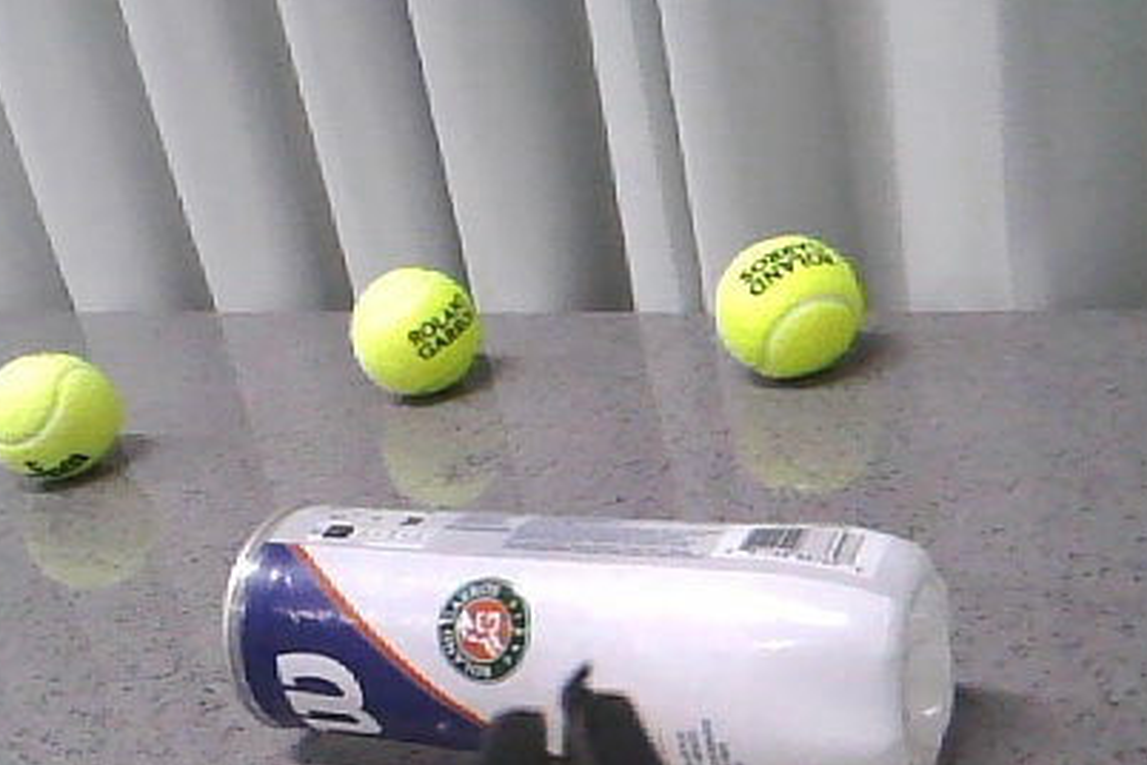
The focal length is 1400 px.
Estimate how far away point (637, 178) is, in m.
0.77
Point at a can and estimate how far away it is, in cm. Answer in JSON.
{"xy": [780, 655], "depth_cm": 35.1}
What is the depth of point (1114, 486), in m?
0.51
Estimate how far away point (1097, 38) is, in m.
0.64
